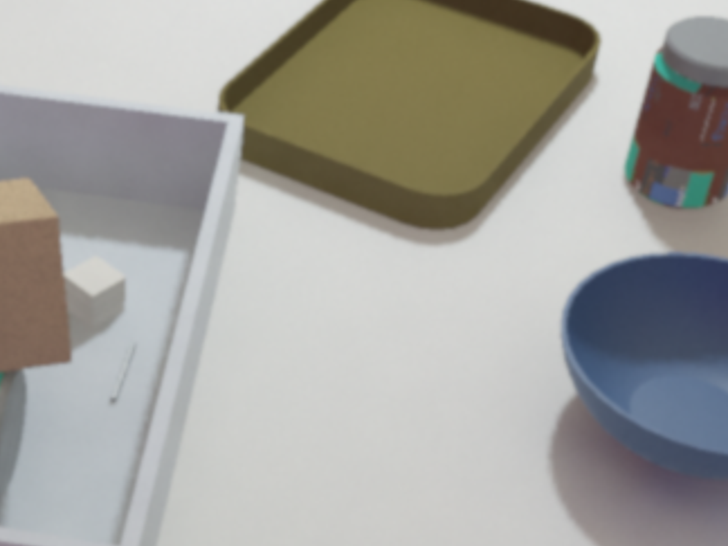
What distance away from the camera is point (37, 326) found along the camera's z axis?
84.8cm

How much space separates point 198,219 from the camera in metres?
1.093

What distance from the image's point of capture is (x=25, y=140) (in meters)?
1.076

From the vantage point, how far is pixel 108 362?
0.975 m

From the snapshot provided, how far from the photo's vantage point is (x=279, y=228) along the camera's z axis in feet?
3.609

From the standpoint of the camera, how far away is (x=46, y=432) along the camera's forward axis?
92.3 cm

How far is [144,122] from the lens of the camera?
1.061 meters

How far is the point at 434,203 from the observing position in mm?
1103

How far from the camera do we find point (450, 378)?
1.005 metres
